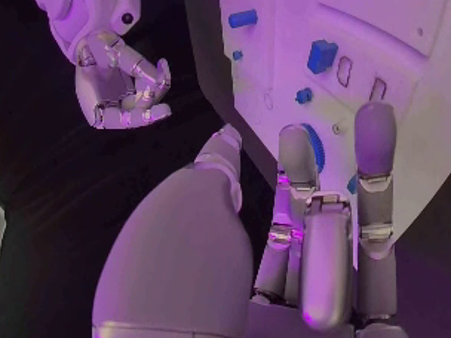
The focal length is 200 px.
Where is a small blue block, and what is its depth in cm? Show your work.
Location: (324, 52)
Edges: (318, 73), (326, 41)
Span in the image = √((326 - 318)² + (73 - 41)²) = 33 px
Real span ≈ 2.4 cm
Depth = focal length × real span / span in the image = 200 × 2.4 / 33 = 14.5 cm
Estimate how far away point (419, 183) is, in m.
0.127
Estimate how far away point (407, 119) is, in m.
0.121
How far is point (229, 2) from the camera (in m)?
0.266
